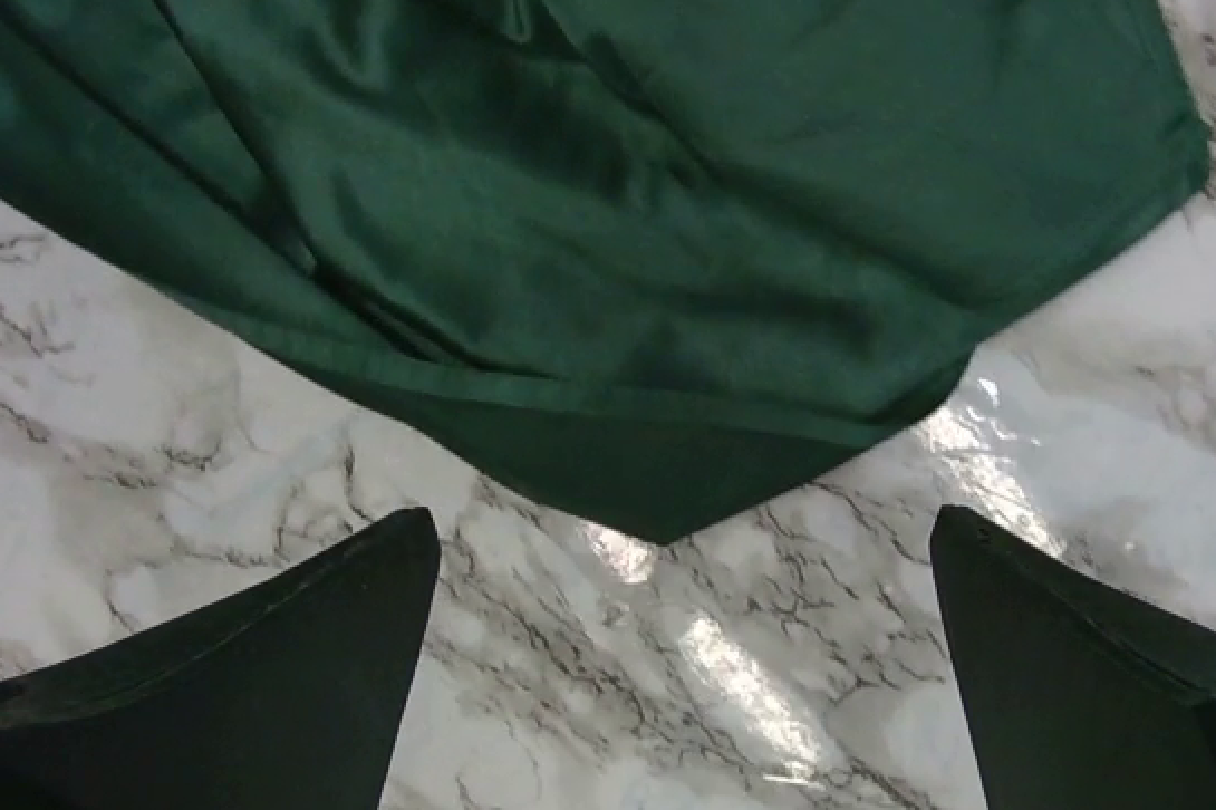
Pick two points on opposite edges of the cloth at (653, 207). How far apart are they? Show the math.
True size ≈ 30.1 cm
Opposite edges: (21, 207), (1172, 207)
Apparent size = 1172 − 21 = 1151 px
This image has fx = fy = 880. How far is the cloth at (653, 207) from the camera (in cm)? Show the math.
Distance from the camera = focal length × true size ÷ apparent size = 880 × 30.1 ÷ 1151 = 23.0 cm
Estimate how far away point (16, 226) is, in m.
0.25
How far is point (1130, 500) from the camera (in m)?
0.25
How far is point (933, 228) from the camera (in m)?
0.23
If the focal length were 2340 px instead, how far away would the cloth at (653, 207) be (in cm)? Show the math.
Distance from the camera = focal length × true size ÷ apparent size = 2340 × 30.1 ÷ 1151 = 61.2 cm
